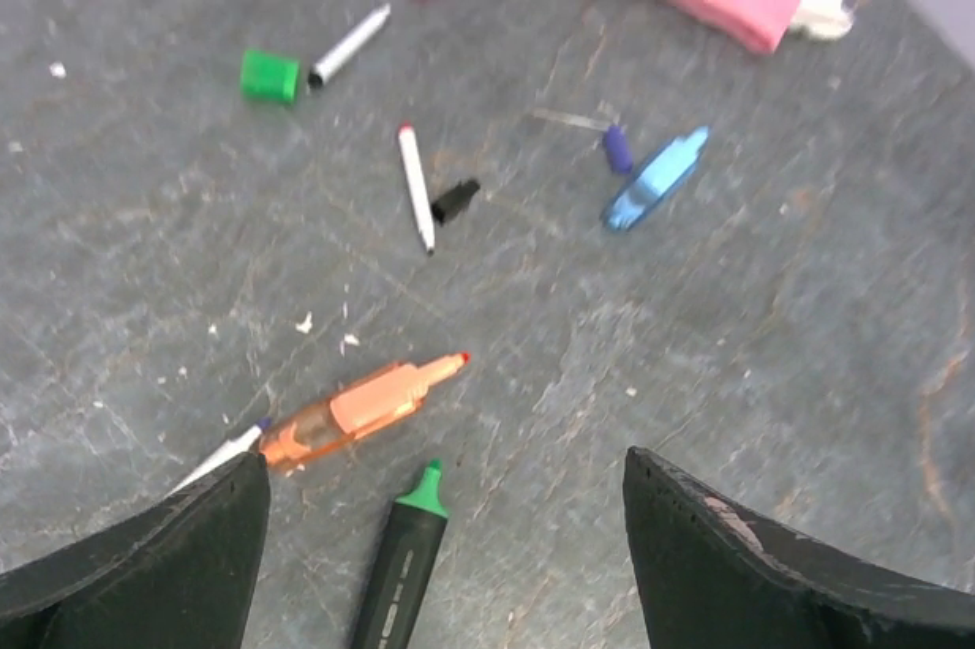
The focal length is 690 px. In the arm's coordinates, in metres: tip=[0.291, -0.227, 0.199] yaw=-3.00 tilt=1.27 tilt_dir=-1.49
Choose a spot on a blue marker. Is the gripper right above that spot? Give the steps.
Blue marker: at (667, 169)
Spot straight below the gripper: (367, 569)
Gap right in the picture: about 0.178 m
Gap up in the picture: about 0.249 m
Picture right, in the arm's axes = (cos(yaw), sin(yaw)) = (cos(-3.00), sin(-3.00)) = (-0.990, -0.141)
Picture up, in the arm's axes = (-sin(yaw), cos(yaw)) = (0.141, -0.990)
Move = gap right * picture right + gap up * picture up = 0.178 * (-0.990, -0.141) + 0.249 * (0.141, -0.990) = (-0.141, -0.272) m
Goal = tip + move = (0.291, -0.227) + (-0.141, -0.272) = (0.150, -0.499) m
Length of the move = sqrt((-0.141)^2 + (-0.272)^2) = 0.306 m
Lined up (within 0.02 m)? 0.306 >= 0.02, so no
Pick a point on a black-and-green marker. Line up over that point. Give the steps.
Black-and-green marker: at (416, 521)
Spot straight below the gripper: (367, 569)
Gap right in the picture: about 0.020 m
Gap up in the picture: about 0.020 m
Picture right, in the arm's axes = (cos(yaw), sin(yaw)) = (cos(-3.00), sin(-3.00)) = (-0.990, -0.141)
Picture up, in the arm's axes = (-sin(yaw), cos(yaw)) = (0.141, -0.990)
Move = gap right * picture right + gap up * picture up = 0.020 * (-0.990, -0.141) + 0.020 * (0.141, -0.990) = (-0.017, -0.023) m
Goal = tip + move = (0.291, -0.227) + (-0.017, -0.023) = (0.274, -0.250) m
Length of the move = sqrt((-0.017)^2 + (-0.023)^2) = 0.029 m
Lined up already (within 0.02 m)? 0.029 >= 0.02, so no
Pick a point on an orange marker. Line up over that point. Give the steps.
Orange marker: at (384, 395)
Spot straight below the gripper: (367, 569)
Gap right in the picture: about 0.004 m
Gap up in the picture: about 0.082 m
Picture right, in the arm's axes = (cos(yaw), sin(yaw)) = (cos(-3.00), sin(-3.00)) = (-0.990, -0.141)
Picture up, in the arm's axes = (-sin(yaw), cos(yaw)) = (0.141, -0.990)
Move = gap right * picture right + gap up * picture up = 0.004 * (-0.990, -0.141) + 0.082 * (0.141, -0.990) = (0.008, -0.082) m
Goal = tip + move = (0.291, -0.227) + (0.008, -0.082) = (0.299, -0.309) m
Length of the move = sqrt(0.008^2 + (-0.082)^2) = 0.082 m
Lined up already (within 0.02 m)? 0.082 >= 0.02, so no
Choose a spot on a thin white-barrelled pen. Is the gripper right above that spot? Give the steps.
Thin white-barrelled pen: at (416, 188)
Spot straight below the gripper: (367, 569)
Gap right in the picture: about 0.017 m
Gap up in the picture: about 0.212 m
Picture right, in the arm's axes = (cos(yaw), sin(yaw)) = (cos(-3.00), sin(-3.00)) = (-0.990, -0.141)
Picture up, in the arm's axes = (-sin(yaw), cos(yaw)) = (0.141, -0.990)
Move = gap right * picture right + gap up * picture up = 0.017 * (-0.990, -0.141) + 0.212 * (0.141, -0.990) = (0.013, -0.212) m
Goal = tip + move = (0.291, -0.227) + (0.013, -0.212) = (0.304, -0.439) m
Length of the move = sqrt(0.013^2 + (-0.212)^2) = 0.212 m
Lined up (within 0.02 m)? 0.212 >= 0.02, so no
